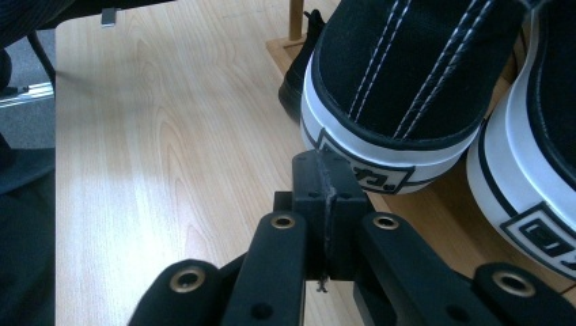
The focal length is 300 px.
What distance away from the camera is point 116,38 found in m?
0.463

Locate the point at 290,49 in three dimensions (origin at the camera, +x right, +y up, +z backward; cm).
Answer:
(0.4, 17.4, -45.4)

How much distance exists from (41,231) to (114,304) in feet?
0.446

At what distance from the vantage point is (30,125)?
1160 millimetres

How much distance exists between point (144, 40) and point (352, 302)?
1.552 feet

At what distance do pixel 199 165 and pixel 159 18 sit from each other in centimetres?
31.3

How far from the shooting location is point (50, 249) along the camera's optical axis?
307 millimetres

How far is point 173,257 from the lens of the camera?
285mm

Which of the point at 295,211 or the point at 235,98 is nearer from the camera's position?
the point at 295,211

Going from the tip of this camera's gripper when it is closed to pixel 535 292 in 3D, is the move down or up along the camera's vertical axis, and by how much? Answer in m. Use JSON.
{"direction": "down", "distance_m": 0.017}

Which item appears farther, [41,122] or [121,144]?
[41,122]

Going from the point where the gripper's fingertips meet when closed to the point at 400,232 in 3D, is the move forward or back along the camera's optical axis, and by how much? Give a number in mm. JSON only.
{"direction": "back", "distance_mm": 43}

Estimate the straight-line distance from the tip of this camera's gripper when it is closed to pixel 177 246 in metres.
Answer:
0.228

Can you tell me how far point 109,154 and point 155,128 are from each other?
0.198 feet

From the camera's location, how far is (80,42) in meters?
0.454

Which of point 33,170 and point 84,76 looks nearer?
point 33,170

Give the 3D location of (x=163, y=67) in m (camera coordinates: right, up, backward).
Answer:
(-0.182, 0.140, -0.432)

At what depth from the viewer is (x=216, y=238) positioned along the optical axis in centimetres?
29.8

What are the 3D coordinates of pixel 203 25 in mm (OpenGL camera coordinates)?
(-141, 230, -492)

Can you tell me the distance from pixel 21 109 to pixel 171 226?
53.57 inches

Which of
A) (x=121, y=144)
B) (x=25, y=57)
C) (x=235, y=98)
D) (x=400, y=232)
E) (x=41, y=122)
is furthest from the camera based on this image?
(x=25, y=57)

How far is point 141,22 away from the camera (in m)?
0.489

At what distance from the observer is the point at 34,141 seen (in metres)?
1.120

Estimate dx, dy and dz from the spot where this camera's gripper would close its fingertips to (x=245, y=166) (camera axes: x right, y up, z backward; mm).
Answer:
(-58, 2, -233)

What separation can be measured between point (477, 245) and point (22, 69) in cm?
182.1

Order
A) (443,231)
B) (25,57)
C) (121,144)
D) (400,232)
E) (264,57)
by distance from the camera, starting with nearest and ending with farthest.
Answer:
(400,232) < (443,231) < (121,144) < (264,57) < (25,57)

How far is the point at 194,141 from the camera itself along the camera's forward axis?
1.185 feet
